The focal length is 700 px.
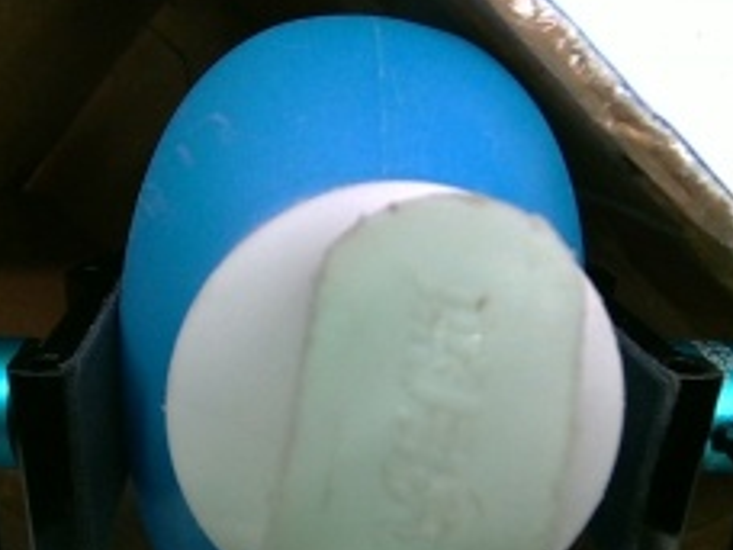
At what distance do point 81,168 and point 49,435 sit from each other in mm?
174

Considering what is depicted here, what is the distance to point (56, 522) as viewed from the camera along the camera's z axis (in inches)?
2.81

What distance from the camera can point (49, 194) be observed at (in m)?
0.22

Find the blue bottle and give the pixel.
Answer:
[345,223]

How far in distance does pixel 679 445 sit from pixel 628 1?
0.20 meters

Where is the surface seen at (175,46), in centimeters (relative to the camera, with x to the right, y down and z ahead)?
(-6.2, -7.4, 22.1)

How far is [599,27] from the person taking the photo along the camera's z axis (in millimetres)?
241

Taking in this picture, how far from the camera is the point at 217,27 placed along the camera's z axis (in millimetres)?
220

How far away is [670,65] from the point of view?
0.25m

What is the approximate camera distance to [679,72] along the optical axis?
0.809 ft

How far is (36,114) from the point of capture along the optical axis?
0.586ft

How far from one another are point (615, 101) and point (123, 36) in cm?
16.8

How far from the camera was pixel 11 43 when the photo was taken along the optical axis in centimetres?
12.9

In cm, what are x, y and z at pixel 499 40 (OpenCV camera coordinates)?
(1.2, -2.2, 6.8)
